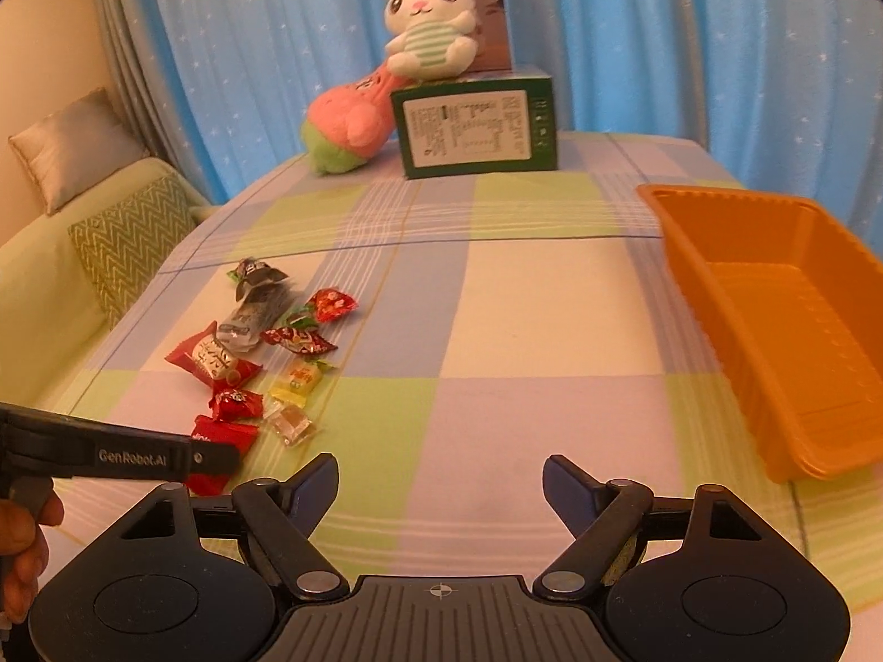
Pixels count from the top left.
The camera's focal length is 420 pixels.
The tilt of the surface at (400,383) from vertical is 90 deg.
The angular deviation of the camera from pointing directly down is 49 deg.
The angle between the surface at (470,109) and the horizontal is 86 deg.
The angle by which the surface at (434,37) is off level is 65 deg.
